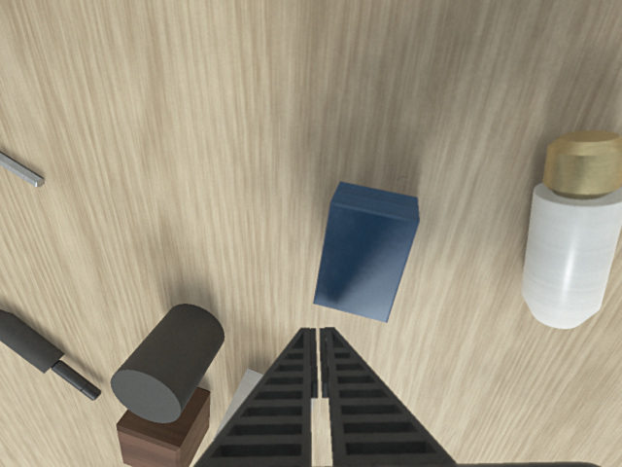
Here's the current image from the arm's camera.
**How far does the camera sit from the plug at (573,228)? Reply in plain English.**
About 0.085 m.

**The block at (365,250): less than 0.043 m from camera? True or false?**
false

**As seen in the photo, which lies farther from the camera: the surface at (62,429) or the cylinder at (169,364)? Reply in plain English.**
That would be the surface at (62,429).

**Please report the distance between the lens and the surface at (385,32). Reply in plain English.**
0.092 m from the camera.

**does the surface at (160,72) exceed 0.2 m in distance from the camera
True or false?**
false

